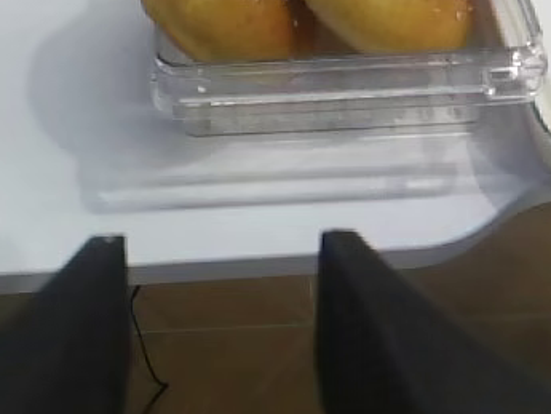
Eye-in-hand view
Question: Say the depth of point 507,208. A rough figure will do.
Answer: 31 cm

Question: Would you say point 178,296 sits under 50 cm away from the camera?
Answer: No

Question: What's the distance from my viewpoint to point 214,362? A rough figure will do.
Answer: 114 cm

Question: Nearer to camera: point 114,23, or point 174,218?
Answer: Point 174,218

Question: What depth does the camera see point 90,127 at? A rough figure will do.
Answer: 32 cm

